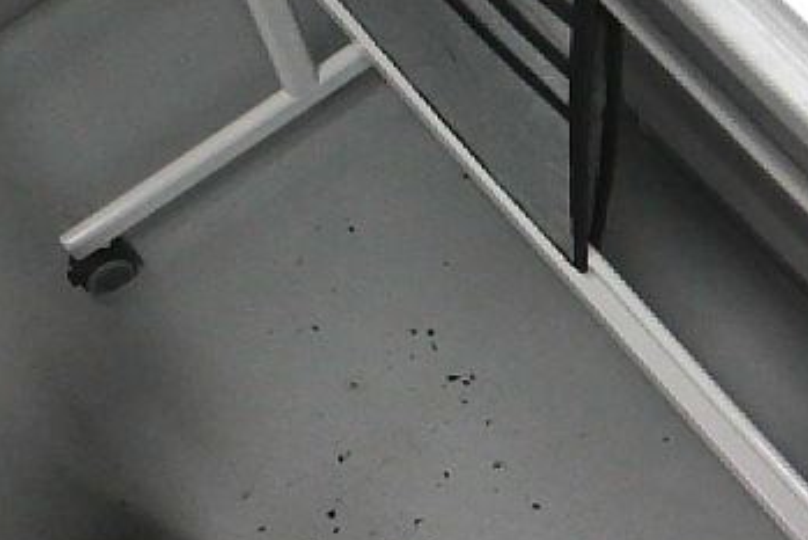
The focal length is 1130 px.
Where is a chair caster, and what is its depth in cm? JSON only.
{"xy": [112, 267], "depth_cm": 115.8}
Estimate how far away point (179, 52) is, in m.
1.268
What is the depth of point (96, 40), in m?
1.277
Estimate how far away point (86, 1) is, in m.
1.295
